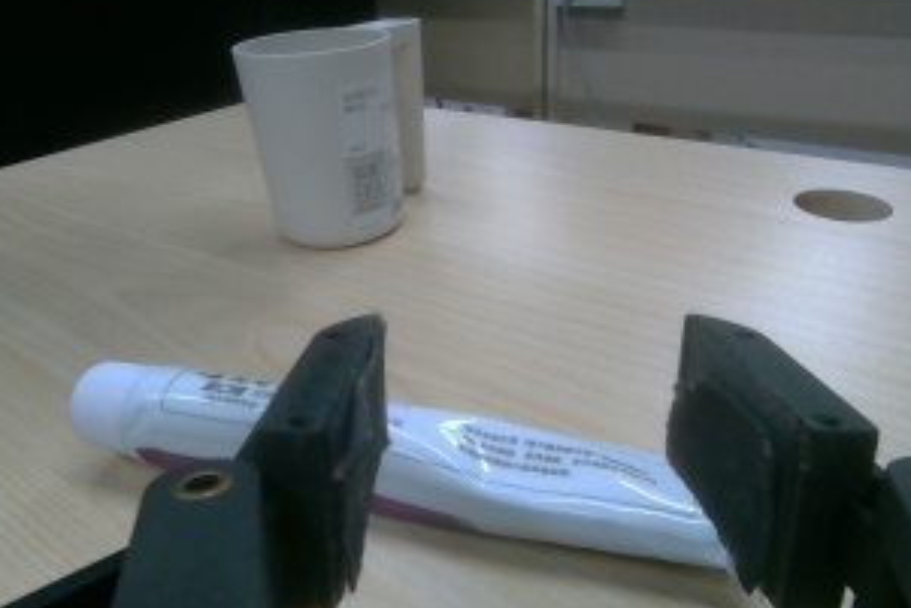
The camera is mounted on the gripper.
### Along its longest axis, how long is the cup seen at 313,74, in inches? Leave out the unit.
4.6

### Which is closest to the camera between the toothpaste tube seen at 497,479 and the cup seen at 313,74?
toothpaste tube

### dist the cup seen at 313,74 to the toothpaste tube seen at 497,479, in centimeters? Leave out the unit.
20.9

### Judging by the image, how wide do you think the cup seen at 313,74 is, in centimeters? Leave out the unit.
7.1

